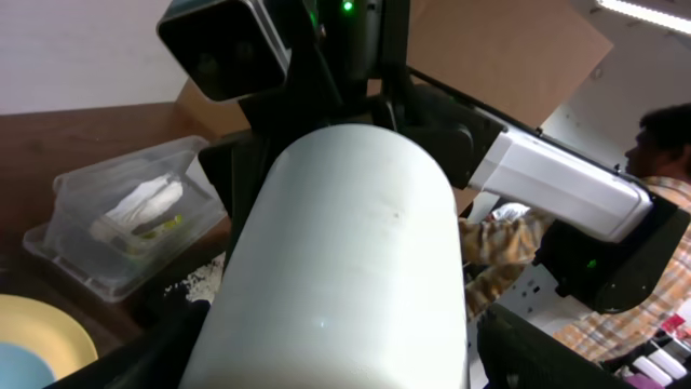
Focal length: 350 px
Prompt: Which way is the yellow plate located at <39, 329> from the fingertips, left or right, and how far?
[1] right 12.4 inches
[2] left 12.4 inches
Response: 2

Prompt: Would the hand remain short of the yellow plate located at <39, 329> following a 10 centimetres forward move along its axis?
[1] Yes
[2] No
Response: 1

